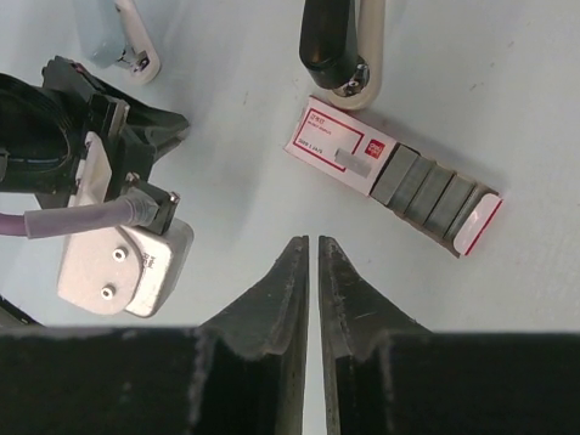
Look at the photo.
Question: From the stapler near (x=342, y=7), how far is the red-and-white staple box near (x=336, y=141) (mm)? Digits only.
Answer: 79

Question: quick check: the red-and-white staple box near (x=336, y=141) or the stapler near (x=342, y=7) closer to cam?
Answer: stapler

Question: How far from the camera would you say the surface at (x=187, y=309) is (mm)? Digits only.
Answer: 354

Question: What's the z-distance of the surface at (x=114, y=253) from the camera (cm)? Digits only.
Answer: 20.6

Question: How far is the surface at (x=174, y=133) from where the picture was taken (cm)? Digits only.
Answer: 32.4

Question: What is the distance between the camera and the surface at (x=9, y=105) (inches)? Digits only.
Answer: 9.2

